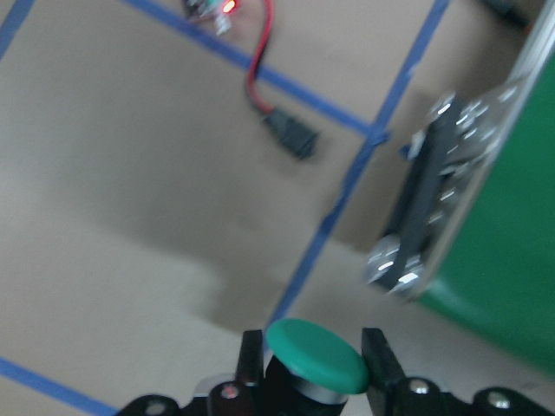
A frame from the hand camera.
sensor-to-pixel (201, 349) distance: 0.266 meters
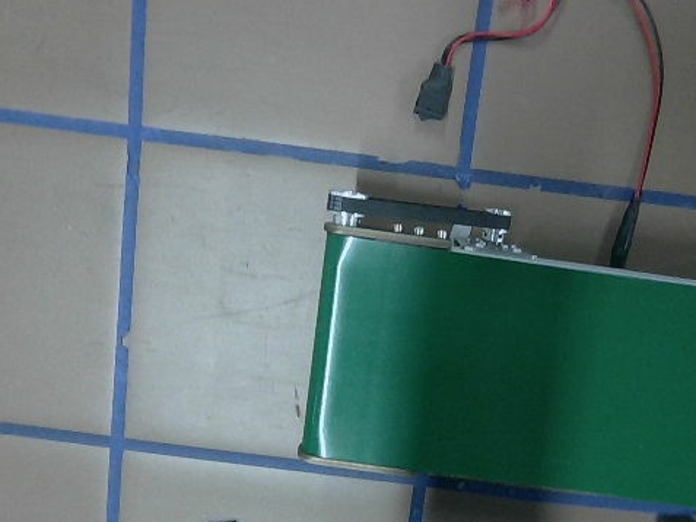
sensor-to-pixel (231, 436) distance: 0.531 meters
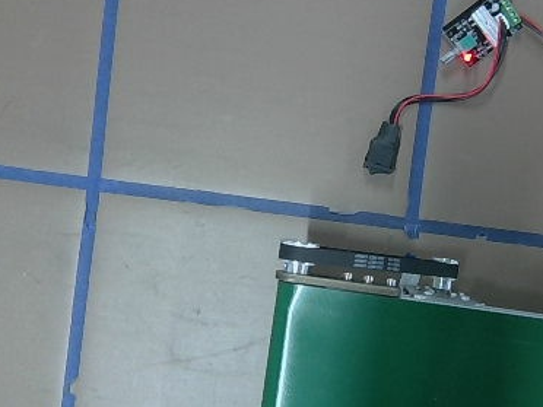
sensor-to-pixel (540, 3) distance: 0.488 meters
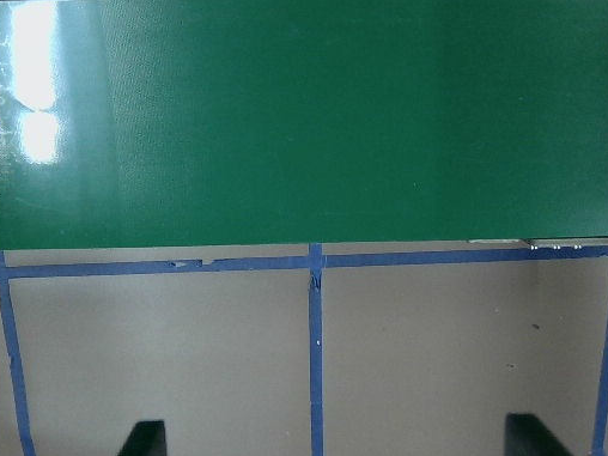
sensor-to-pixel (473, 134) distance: 0.346 meters
